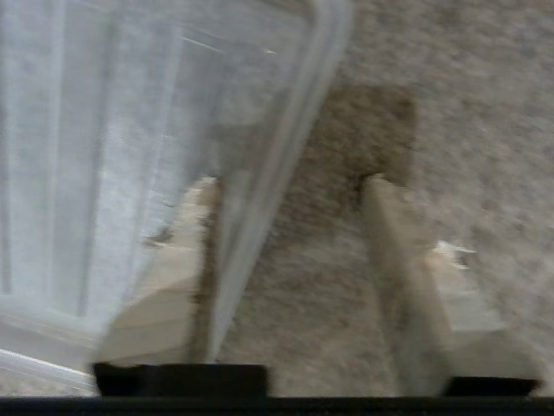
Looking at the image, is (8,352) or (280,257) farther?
(8,352)

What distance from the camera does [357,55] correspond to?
0.11m

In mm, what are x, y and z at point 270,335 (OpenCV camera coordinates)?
(-3, 57, 166)

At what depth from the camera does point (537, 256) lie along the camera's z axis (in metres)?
0.14

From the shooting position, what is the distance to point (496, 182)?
12.9cm

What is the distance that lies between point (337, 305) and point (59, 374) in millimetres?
150

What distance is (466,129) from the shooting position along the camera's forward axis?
12.2 centimetres

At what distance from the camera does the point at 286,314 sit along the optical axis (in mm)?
161

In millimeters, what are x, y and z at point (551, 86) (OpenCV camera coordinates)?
(83, -37, 115)

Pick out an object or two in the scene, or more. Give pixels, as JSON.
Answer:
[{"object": "flat ribbed clear lid", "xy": [32, 144]}]

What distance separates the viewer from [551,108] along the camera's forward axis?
11.8cm

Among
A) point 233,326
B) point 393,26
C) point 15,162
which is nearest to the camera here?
point 393,26

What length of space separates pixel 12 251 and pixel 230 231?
0.10 meters

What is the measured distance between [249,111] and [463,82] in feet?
0.22

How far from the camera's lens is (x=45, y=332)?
17.5 cm

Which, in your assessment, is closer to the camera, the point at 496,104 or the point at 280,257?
the point at 496,104

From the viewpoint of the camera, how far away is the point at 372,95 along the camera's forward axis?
0.12 meters
